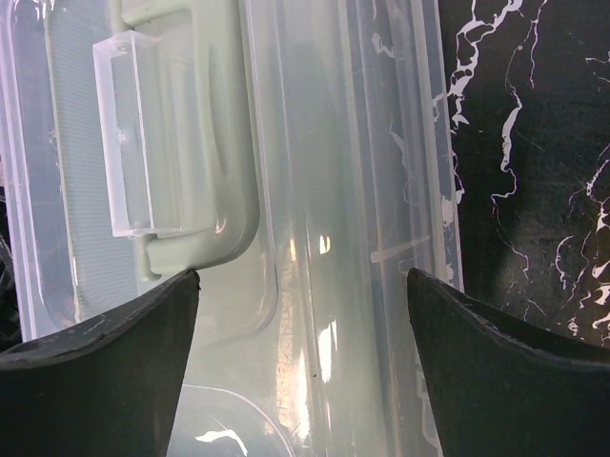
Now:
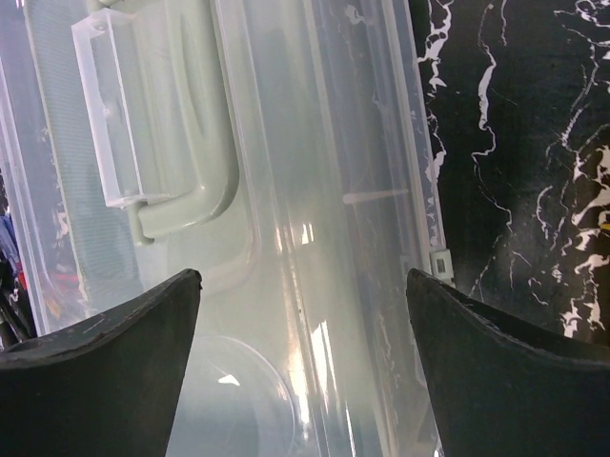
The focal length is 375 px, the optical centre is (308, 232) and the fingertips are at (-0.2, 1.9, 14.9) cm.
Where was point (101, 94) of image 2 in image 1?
[118, 119]
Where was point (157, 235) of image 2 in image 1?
[165, 272]
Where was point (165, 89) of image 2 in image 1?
[187, 119]
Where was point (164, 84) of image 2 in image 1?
[187, 113]
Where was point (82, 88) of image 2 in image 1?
[98, 110]
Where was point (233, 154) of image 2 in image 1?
[255, 196]
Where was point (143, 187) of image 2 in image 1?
[154, 219]
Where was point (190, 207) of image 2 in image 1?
[202, 246]
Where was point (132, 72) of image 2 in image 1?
[153, 98]
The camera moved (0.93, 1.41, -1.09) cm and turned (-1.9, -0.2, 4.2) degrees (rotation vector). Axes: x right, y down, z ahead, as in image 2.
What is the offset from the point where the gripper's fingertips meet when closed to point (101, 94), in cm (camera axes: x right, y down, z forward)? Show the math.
Match in image 1: (118, 119)
Lens distortion: small
Corrected for the turn = (118, 119) rotated by (1.9, 0.2, -4.2) degrees = (109, 120)
Disparity in y = 120 - 94 = 26 px
Pixels from centre = 120 - 232 = -112 px
Depth = (focal length * move down - pixels from centre * move ahead) / disparity = (375 * 1.41 - (-112) * (-1.09)) / 26 = (528.75 - 122.08) / 26 = 406.67 / 26 = 15.6 cm
Right of the camera ~ -8.7 cm
Down from the camera ~ -5.9 cm
Offset = (right, down, depth) - fingertips = (-8.7, -5.9, 15.6) - (-0.2, 1.9, 14.9) = (-8.5, -7.8, 0.7) cm
Would closing now pinch that exact spot? no
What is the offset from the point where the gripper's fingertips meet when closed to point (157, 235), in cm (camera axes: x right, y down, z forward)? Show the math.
Match in image 1: (165, 272)
Lens distortion: small
Corrected for the turn = (165, 272) rotated by (1.9, 0.2, -4.2) degrees = (170, 270)
Disparity in y = 270 - 235 = 35 px
Pixels from centre = 270 - 232 = 38 px
Depth = (focal length * move down - pixels from centre * move ahead) / disparity = (375 * 1.41 - 38 * (-1.09)) / 35 = (528.75 - (-41.42)) / 35 = 570.17 / 35 = 16.3 cm
Right of the camera = (x - centre x) * depth / focal length = (157 - 308) * 16.3 / 375 = -6.6 cm
Down from the camera = (y - centre y) * depth / focal length = (235 - 232) * 16.3 / 375 = 0.1 cm
Offset = (right, down, depth) - fingertips = (-6.6, 0.1, 16.3) - (-0.2, 1.9, 14.9) = (-6.4, -1.8, 1.4) cm
Would closing now pinch that exact spot? no
